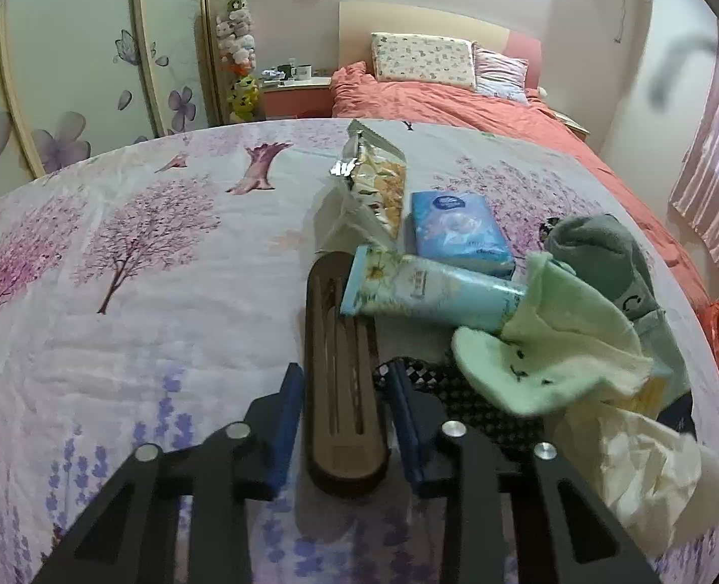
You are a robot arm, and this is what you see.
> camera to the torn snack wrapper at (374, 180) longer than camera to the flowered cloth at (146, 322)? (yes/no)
Yes.
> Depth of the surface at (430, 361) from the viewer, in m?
0.135
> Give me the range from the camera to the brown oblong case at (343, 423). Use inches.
4.0
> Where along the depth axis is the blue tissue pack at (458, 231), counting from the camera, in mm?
160
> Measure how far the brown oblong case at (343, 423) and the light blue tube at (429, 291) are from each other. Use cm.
6.5
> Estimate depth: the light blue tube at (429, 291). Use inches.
5.1
